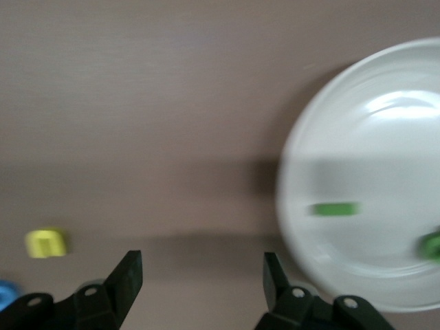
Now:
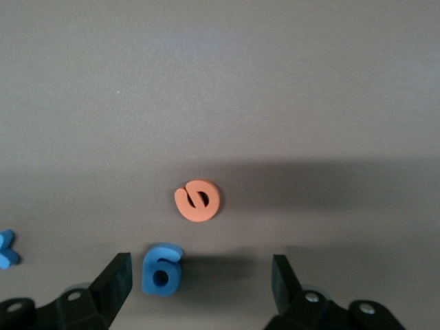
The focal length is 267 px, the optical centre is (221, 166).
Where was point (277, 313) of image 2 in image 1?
on the gripper
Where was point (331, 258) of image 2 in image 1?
[79, 187]
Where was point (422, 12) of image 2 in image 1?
out of view
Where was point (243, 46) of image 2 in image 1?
out of view
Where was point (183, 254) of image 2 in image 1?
out of view
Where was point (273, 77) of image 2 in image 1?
[19, 44]
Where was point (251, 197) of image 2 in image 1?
[13, 139]
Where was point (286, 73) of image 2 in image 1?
[28, 41]
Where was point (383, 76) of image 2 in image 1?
[101, 46]
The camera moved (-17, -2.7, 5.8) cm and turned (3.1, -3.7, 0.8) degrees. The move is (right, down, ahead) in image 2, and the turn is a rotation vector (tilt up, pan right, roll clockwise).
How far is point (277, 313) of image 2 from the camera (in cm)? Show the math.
In image 1: it moves with the camera, so can't triangulate
Depth ~ 17.1 cm
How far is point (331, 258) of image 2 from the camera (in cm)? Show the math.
In image 1: (79, 187)
Lens distortion: small
Without the rotation = (79, 187) rotated by (-3.1, 3.7, -0.8) degrees = (100, 203)
Disparity in x = 100 - 331 = -231 px
Pixels from centre = 100 - 221 = -121 px
Depth = (focal length * move right - pixels from centre * move ahead) / disparity = (267 * (-17) - (-121) * 5.8) / (-231) = (-4539 - (-701.8)) / (-231) = -3837.2 / (-231) = 16.6 cm
